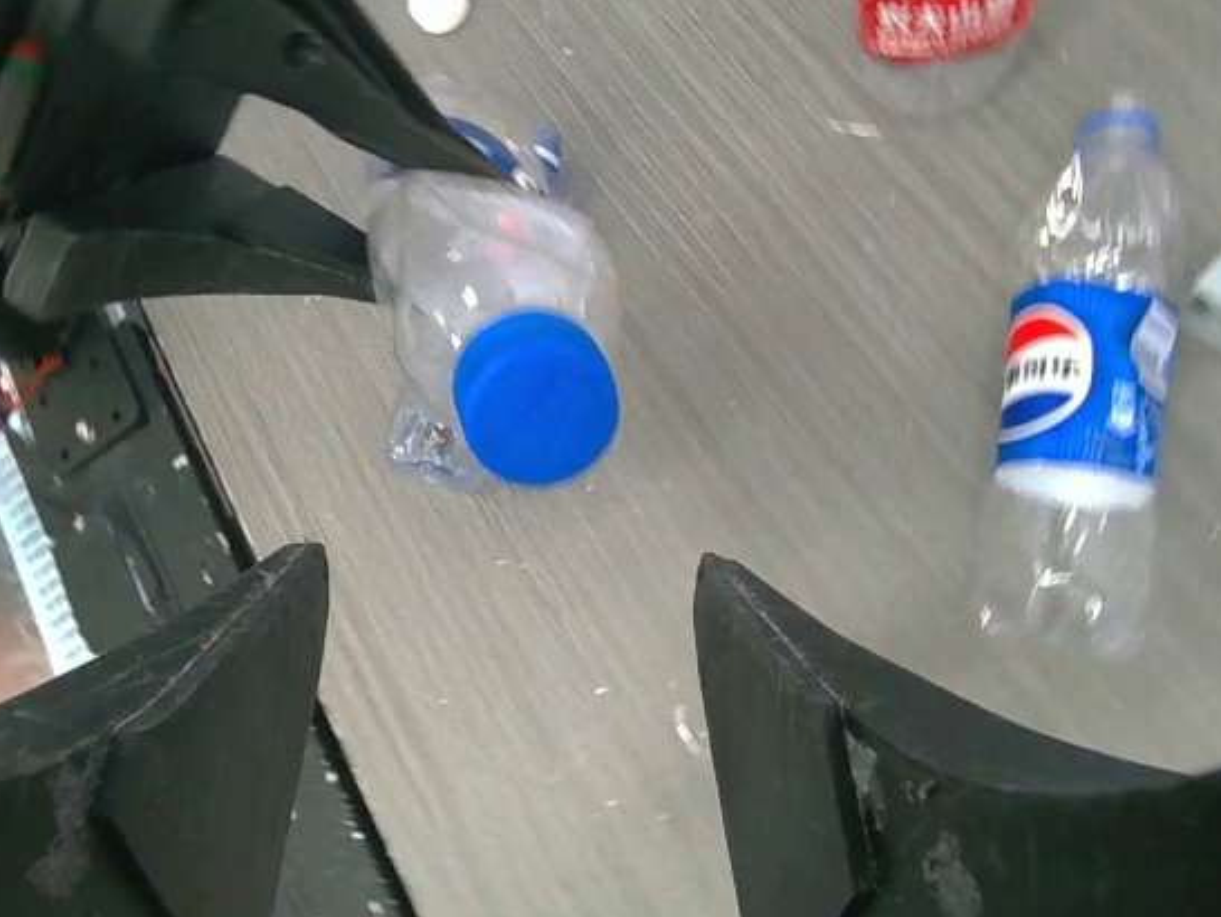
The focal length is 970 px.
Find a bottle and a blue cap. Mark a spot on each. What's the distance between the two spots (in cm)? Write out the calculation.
Bottle: at (1067, 524), depth ≈ 35.3 cm
Blue cap: at (535, 385), depth ≈ 17.5 cm
Gap in the image plane ≈ 20.1 cm
Depth gap = 35.3 - 17.5 = 17.8 cm
Distance = sqrt(gap in the image plane^2 + depth gap^2) = sqrt(20.1^2 + 17.8^2) = 26.8 cm
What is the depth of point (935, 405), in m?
0.426
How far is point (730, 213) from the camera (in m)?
0.474
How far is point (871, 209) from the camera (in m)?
0.453
